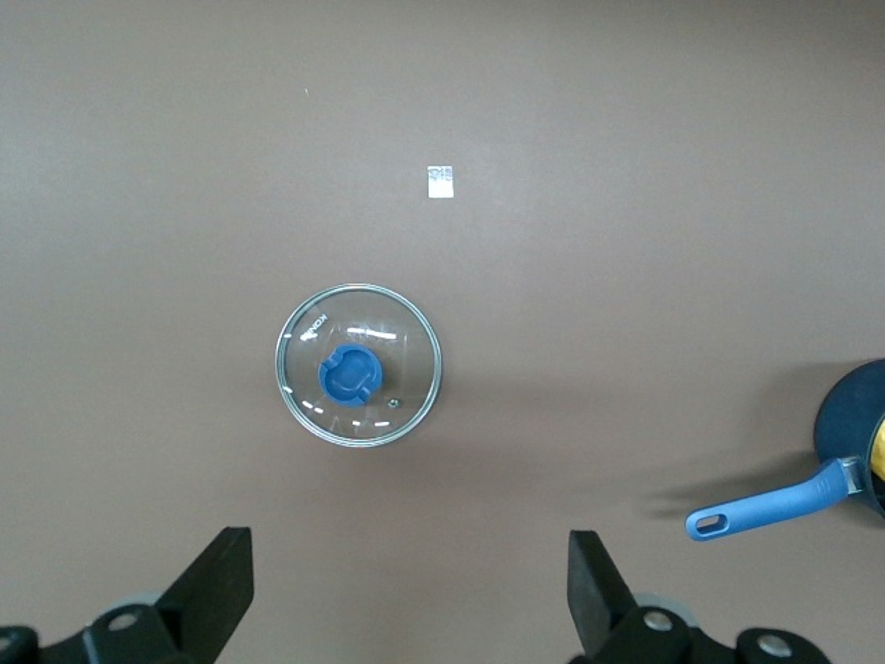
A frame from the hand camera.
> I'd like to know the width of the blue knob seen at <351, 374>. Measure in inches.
2.4
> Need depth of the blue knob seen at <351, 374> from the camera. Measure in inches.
20.1
